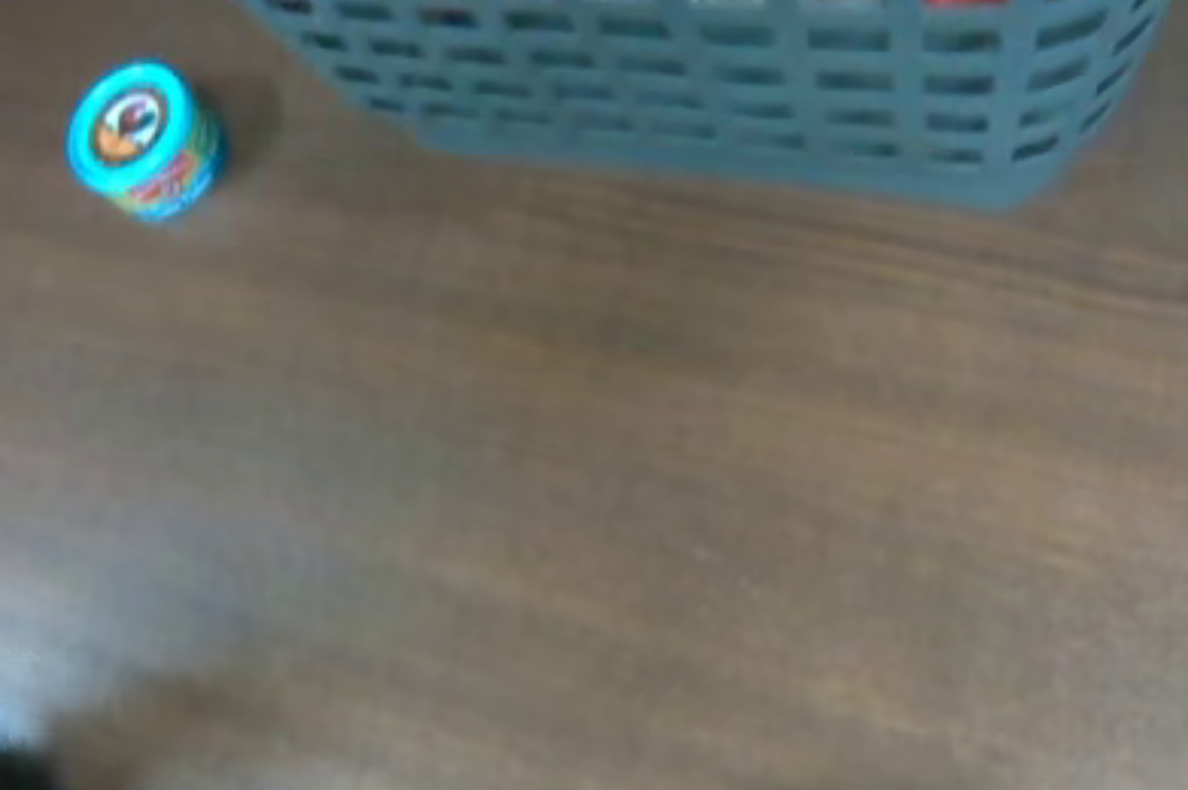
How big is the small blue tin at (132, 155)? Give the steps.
Real size ≈ 6.9 cm
Edge pixels: (98, 190), (193, 95)
Size in the image = √((193 - 98)² + (190 - 95)²) = 134 px
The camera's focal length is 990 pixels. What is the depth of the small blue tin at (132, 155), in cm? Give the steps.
Distance = focal length · real size / size in the image = 990 · 6.9 / 134 = 51.0 cm
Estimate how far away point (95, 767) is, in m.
0.45
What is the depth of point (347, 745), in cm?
41.9
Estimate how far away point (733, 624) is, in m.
0.39
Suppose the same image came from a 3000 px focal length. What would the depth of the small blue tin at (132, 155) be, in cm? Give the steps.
Distance = focal length · real size / size in the image = 3000 · 6.9 / 134 = 154.5 cm
